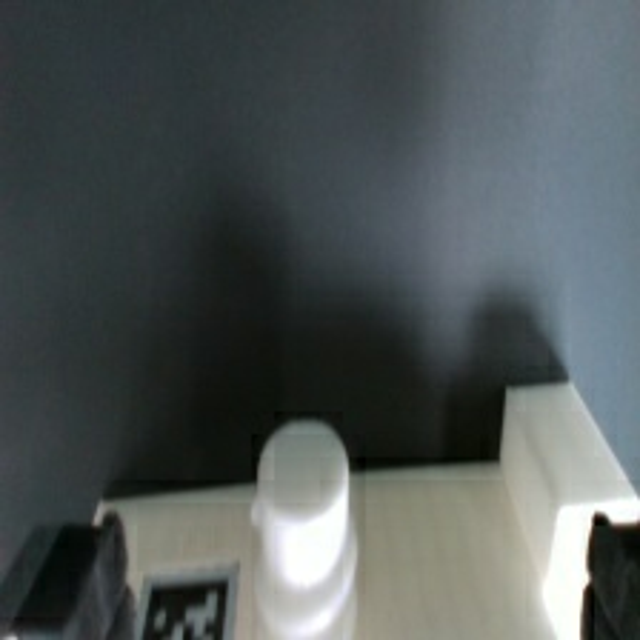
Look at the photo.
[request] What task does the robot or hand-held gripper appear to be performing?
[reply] The gripper appears to be approaching or positioning itself around a white cylindrical part on a pale surface.
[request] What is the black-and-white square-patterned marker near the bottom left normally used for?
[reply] Such a marker is normally used to help a camera identify an object and determine its position and orientation.
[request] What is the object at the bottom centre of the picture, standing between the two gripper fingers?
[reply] A white, rounded cylindrical post or knob
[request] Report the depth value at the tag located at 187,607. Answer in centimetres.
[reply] about 11.1 centimetres
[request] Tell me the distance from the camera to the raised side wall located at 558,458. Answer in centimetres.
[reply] about 11.7 centimetres
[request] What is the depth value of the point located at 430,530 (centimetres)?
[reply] about 12.4 centimetres
